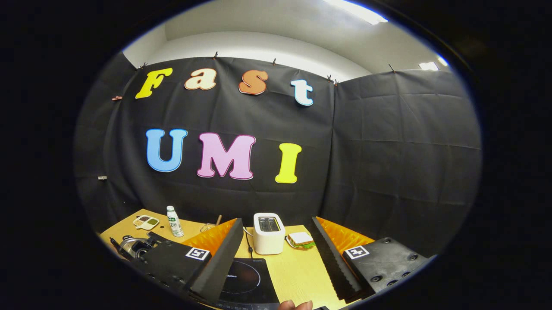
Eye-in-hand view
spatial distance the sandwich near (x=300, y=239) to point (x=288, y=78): 127.9 centimetres.
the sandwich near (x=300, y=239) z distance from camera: 52.1 centimetres.
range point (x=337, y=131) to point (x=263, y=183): 76.4 centimetres.
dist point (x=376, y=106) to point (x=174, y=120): 141.3 centimetres.
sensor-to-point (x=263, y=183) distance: 90.6 centimetres.
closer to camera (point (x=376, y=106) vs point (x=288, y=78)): Point (x=376, y=106).
